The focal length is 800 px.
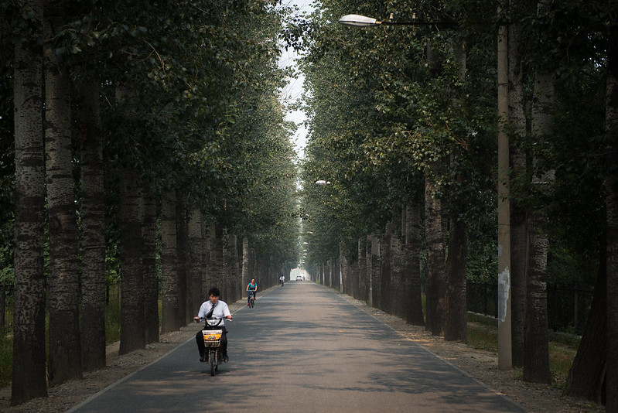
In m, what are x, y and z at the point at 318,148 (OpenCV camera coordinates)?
(0.67, -4.22, 58.09)

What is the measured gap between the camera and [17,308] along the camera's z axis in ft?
40.8

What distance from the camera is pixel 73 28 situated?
1274cm

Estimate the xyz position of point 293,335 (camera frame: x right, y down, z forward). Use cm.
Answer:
(-49, 410, 2559)

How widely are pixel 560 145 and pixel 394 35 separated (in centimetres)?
1190

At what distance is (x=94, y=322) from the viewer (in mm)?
16547

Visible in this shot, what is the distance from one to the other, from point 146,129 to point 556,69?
389 inches

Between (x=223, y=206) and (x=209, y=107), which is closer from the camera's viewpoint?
(x=209, y=107)

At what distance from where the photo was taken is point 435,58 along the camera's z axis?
84.2 feet

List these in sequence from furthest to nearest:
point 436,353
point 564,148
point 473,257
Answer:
point 473,257 > point 436,353 > point 564,148

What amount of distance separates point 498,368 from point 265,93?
24.8m

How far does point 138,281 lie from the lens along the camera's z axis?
20812 millimetres

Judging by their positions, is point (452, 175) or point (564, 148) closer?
point (564, 148)

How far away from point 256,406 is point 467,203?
13301 millimetres

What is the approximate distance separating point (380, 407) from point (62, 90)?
26.4 feet

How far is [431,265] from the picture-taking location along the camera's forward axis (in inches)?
1037

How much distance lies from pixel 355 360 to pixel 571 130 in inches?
311

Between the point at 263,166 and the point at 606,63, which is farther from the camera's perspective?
the point at 263,166

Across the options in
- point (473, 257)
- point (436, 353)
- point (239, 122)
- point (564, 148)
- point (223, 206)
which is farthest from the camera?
point (473, 257)

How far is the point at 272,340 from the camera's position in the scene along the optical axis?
23.5 metres

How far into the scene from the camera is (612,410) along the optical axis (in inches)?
425

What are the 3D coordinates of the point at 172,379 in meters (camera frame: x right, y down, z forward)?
(-2.52, 3.19, 14.81)

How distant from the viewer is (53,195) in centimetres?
1452
